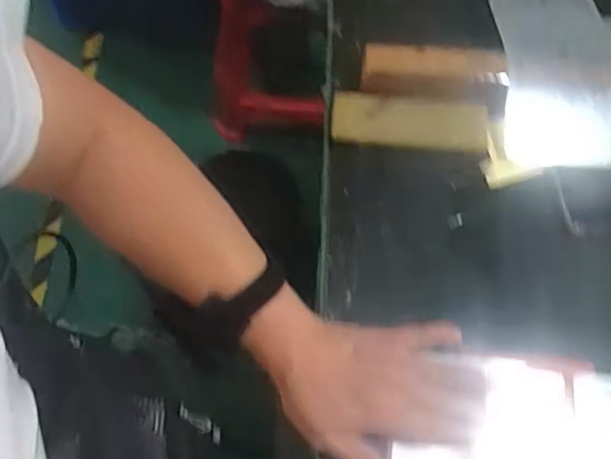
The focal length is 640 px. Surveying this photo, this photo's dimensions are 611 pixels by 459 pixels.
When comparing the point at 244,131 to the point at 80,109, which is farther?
the point at 244,131

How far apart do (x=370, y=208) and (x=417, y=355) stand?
0.507 ft

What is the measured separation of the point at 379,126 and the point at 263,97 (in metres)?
0.916

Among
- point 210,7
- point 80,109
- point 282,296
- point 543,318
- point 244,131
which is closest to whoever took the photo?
point 80,109

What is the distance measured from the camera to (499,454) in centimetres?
45.3

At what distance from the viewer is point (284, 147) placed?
1.532 meters

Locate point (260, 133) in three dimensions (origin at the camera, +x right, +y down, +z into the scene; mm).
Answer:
(-108, -228, 1527)

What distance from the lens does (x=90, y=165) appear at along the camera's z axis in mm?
394

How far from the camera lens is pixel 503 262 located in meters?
0.557

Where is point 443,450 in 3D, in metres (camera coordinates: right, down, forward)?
(0.097, 0.155, 0.449)

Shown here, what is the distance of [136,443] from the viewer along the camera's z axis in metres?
0.413

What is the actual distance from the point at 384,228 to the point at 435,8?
11.76 inches

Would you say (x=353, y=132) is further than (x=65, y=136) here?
Yes

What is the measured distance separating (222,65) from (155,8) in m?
0.183

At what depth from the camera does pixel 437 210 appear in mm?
569

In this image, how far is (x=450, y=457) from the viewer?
0.449 m

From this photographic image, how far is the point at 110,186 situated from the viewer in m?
0.402

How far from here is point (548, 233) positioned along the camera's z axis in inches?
22.28

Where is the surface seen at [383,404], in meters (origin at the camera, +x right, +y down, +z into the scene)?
(0.055, 0.123, 0.453)

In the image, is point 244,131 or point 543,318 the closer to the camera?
point 543,318

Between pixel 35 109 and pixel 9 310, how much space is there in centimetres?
15.4

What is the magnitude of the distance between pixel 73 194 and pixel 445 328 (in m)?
0.282

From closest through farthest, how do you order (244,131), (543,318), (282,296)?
(282,296), (543,318), (244,131)
